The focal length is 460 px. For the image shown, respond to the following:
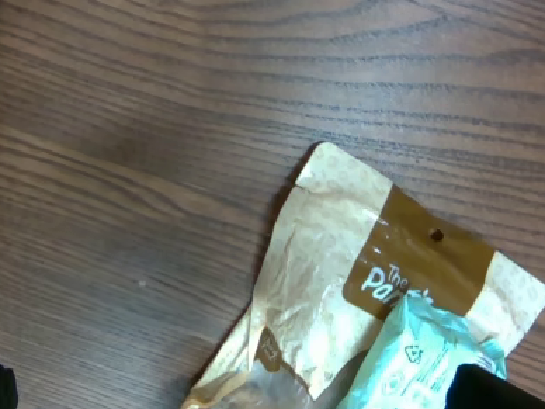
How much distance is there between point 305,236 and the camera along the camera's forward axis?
22.6 centimetres

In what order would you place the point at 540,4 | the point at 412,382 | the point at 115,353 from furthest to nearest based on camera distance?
the point at 115,353
the point at 540,4
the point at 412,382

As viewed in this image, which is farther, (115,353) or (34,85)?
(115,353)

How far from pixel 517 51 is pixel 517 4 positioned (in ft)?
0.07

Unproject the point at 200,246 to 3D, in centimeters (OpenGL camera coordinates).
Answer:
(-4.1, -2.3, -25.1)

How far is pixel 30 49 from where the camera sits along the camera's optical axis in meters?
0.23

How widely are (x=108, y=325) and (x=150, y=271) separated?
0.140 feet

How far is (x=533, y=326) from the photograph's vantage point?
26.9cm

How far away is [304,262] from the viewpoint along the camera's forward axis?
225 millimetres

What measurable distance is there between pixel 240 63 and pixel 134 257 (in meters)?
0.12

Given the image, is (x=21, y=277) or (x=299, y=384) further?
(x=21, y=277)

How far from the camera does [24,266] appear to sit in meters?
0.25

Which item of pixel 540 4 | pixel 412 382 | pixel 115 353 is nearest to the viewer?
pixel 412 382

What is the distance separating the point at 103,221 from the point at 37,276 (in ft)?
0.17

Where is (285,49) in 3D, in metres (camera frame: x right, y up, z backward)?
(0.006, 0.078, -0.235)

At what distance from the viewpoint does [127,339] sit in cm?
25.8

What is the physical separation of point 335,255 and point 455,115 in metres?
0.10

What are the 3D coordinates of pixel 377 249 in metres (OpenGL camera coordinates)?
(0.050, -0.022, -0.228)

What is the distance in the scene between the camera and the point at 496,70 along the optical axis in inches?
9.59

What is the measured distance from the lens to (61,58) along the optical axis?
0.751 feet

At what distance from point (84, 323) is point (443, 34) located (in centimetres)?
24.9

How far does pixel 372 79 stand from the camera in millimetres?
240
